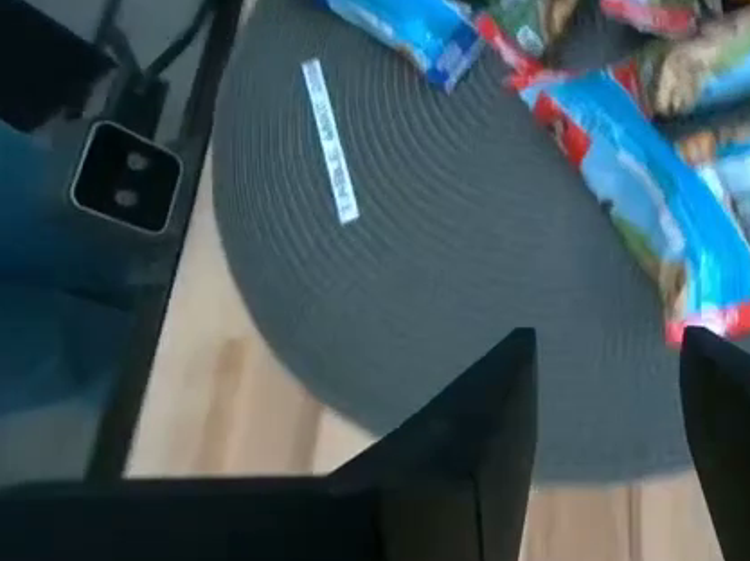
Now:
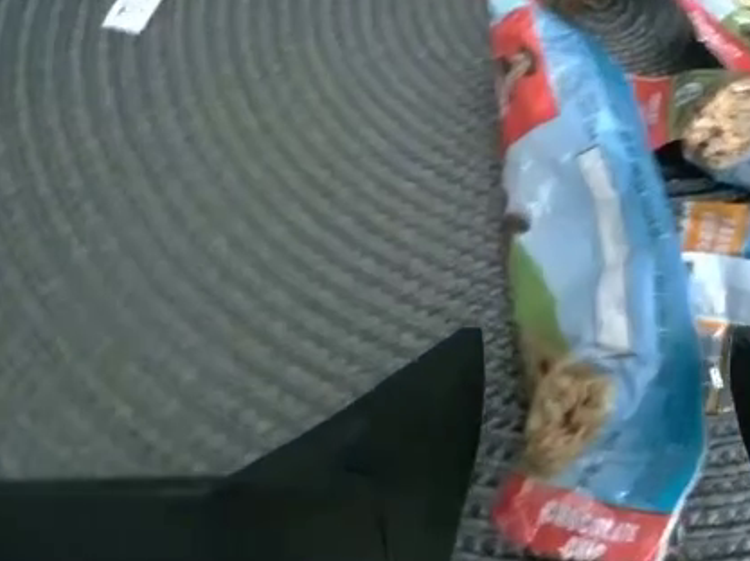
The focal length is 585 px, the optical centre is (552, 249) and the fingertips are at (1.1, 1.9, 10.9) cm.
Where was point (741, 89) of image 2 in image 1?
[673, 56]
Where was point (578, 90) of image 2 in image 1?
[595, 121]
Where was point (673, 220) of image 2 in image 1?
[676, 157]
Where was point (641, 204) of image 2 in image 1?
[656, 166]
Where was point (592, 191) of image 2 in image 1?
[630, 170]
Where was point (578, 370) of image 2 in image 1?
[670, 263]
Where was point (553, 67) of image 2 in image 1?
[575, 116]
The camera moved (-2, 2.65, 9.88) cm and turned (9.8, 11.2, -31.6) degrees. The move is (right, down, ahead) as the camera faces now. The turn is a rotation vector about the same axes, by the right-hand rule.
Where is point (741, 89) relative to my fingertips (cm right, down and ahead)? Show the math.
Match in image 1: (673, 56)
Lens distortion: small
Corrected for the turn = (673, 56) rotated by (-9.8, -11.2, 31.6) degrees = (612, 217)
Parallax in x = 612 - 741 = -129 px
Pixels from centre = 612 - 552 = 60 px
Depth = (focal length · move right - pixels from centre · move ahead) / parallax = (585 · (-2) - 60 · 9.88) / (-129) = (-1170 - 592.8) / (-129) = -1762.8 / (-129) = 13.7 cm
Right of the camera = (x - centre x) · depth / focal length = (741 - 552) · 13.7 / 585 = 4.4 cm
Down from the camera = (y - centre y) · depth / focal length = (89 - 249) · 13.7 / 585 = -3.7 cm
Offset = (right, down, depth) - fingertips = (4.4, -3.7, 13.7) - (1.1, 1.9, 10.9) = (3.3, -5.6, 2.8) cm
Is that point where the fingertips would close? no
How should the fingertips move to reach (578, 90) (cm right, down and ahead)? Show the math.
Match in image 1: (595, 121)
Lens distortion: small
Corrected for the turn = (595, 121) rotated by (-9.8, -11.2, 31.6) degrees = (519, 229)
Parallax in y = 229 - 90 = 139 px
Pixels from centre = 229 - 249 = -20 px
Depth = (focal length · move down - pixels from centre · move ahead) / parallax = (585 · 2.65 - (-20) · 9.88) / 139 = (1550.25 - (-197.6)) / 139 = 1747.85 / 139 = 12.6 cm
Right of the camera = (x - centre x) · depth / focal length = (578 - 552) · 12.6 / 585 = 0.6 cm
Down from the camera = (y - centre y) · depth / focal length = (90 - 249) · 12.6 / 585 = -3.4 cm
Offset = (right, down, depth) - fingertips = (0.6, -3.4, 12.6) - (1.1, 1.9, 10.9) = (-0.5, -5.3, 1.7) cm
Is that point where the fingertips would close? no
